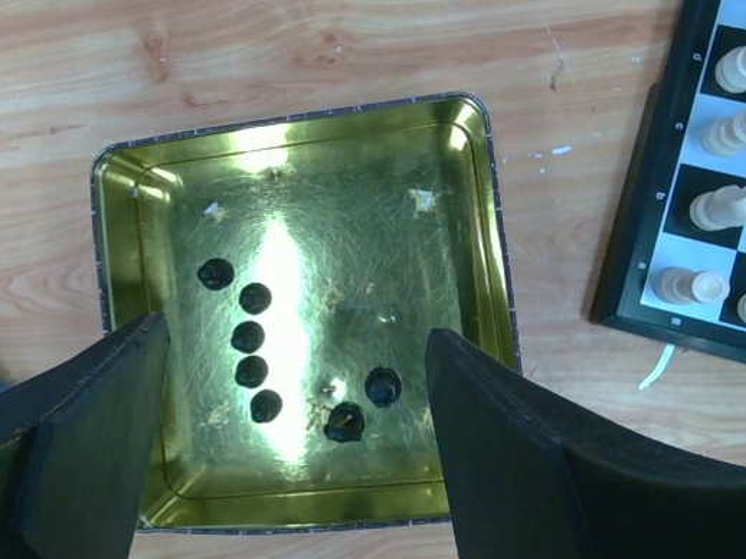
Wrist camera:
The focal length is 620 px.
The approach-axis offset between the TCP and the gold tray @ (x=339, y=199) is 13.6cm.
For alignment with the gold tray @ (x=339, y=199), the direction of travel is right.
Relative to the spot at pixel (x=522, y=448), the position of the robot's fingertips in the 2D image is higher.
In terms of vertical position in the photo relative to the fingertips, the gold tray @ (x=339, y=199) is further up.
